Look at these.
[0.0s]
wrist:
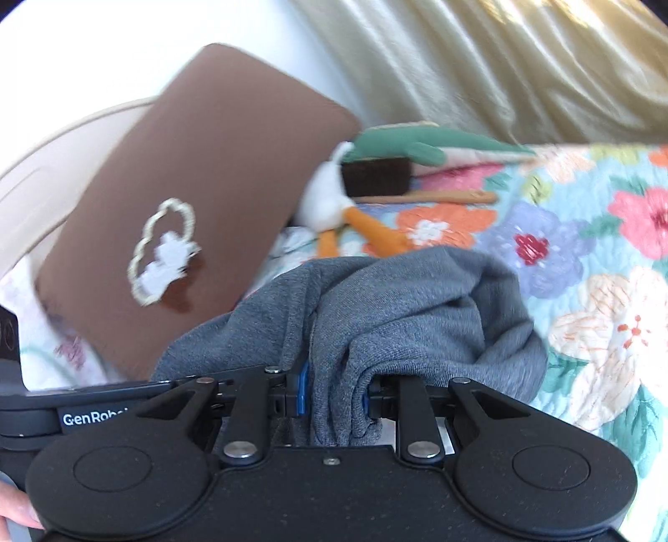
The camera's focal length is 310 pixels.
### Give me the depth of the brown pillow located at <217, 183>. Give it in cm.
roughly 43.2 centimeters

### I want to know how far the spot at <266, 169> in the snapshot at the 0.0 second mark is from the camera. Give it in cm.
roughly 47.6 centimeters

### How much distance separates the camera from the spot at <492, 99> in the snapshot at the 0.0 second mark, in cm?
roughly 59.8 centimeters

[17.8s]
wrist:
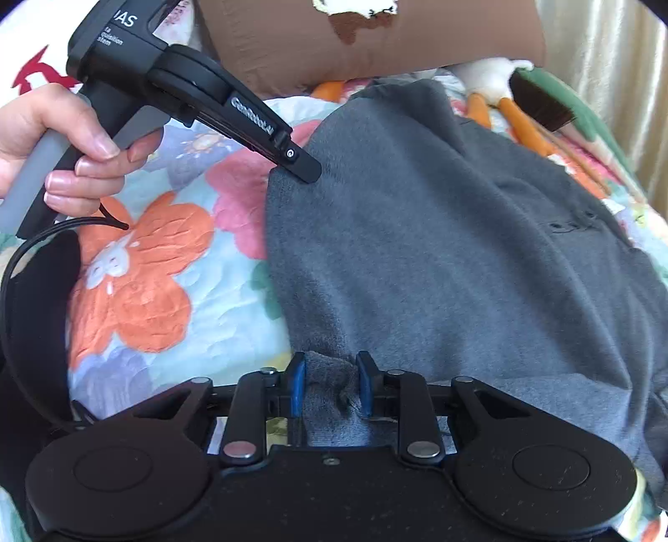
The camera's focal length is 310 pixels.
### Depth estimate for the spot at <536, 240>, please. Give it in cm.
roughly 21.2 centimeters

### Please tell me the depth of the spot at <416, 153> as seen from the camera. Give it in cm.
roughly 26.2 centimeters

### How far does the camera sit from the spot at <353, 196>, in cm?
roughly 23.5 centimeters

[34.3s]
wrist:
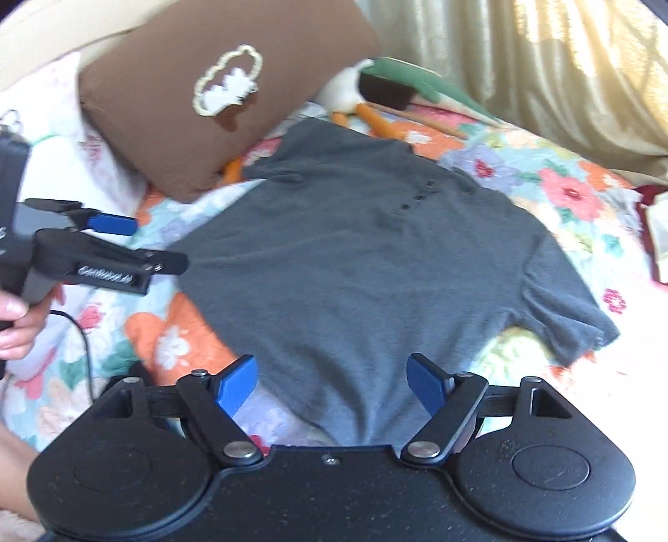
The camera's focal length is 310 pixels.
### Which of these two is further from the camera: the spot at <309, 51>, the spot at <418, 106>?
the spot at <418, 106>

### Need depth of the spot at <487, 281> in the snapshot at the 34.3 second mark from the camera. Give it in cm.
roughly 33.8 centimeters

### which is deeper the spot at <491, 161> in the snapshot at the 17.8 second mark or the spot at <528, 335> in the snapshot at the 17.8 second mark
the spot at <491, 161> in the snapshot at the 17.8 second mark

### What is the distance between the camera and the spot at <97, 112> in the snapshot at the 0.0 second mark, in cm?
roughly 43.2 centimeters

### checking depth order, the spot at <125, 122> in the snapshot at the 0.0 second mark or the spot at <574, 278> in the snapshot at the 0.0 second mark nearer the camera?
the spot at <574, 278> in the snapshot at the 0.0 second mark

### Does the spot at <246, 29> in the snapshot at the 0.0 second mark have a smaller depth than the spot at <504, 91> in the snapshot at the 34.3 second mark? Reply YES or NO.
YES

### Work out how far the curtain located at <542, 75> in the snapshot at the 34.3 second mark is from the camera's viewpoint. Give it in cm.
roughly 56.4 centimeters

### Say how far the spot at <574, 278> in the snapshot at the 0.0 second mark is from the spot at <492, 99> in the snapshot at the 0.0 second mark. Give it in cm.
roughly 61.4 centimeters

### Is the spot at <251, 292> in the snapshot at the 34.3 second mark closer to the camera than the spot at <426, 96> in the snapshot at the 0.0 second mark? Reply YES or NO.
YES

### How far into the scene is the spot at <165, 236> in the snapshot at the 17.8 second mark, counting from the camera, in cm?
roughly 21.9 centimeters

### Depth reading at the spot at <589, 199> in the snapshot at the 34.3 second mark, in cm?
roughly 43.4 centimeters

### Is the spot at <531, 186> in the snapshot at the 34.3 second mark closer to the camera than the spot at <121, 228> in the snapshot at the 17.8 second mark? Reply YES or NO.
NO

